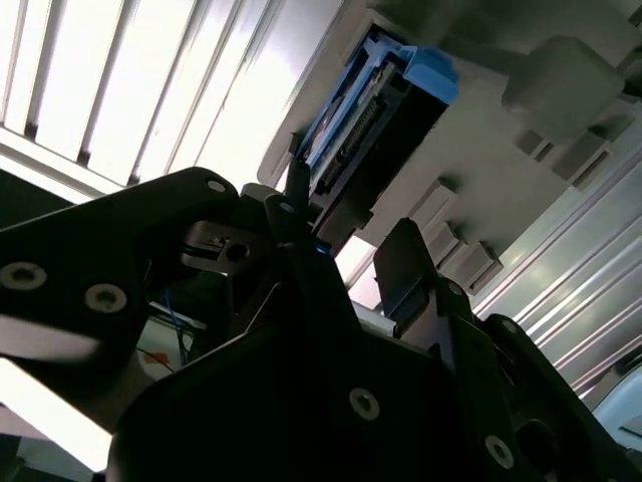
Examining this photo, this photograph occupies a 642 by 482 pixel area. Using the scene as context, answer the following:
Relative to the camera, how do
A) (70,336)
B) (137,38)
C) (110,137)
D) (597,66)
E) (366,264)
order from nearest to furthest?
(70,336) → (597,66) → (137,38) → (110,137) → (366,264)

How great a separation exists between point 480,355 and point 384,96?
82mm

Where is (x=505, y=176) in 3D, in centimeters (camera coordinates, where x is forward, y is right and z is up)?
(29.2, 13.7, 4.6)

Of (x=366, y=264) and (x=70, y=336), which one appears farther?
(x=366, y=264)

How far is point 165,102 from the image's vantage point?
28.0 cm

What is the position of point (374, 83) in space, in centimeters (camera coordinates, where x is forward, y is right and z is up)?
(13.9, 1.9, 5.4)

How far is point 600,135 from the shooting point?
0.272 metres

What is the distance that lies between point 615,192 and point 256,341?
33.0 centimetres

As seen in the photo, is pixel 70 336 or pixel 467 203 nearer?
pixel 70 336

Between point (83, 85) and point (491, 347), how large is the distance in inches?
12.01

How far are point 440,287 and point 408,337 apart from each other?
0.017 metres

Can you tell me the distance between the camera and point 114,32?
257 mm

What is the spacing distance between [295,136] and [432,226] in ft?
0.406

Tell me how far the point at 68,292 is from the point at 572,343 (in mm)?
440

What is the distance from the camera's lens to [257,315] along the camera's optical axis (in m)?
0.098

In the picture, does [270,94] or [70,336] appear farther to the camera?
[270,94]

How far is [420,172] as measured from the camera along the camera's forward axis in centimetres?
29.1

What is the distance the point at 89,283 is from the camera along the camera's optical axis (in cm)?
6.7

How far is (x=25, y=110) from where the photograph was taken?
0.286m

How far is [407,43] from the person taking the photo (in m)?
0.217

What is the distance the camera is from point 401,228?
152 millimetres

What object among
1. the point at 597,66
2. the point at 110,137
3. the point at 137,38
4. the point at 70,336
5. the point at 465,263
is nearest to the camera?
the point at 70,336

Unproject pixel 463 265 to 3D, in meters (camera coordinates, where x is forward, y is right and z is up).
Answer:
(0.322, 0.117, -0.022)
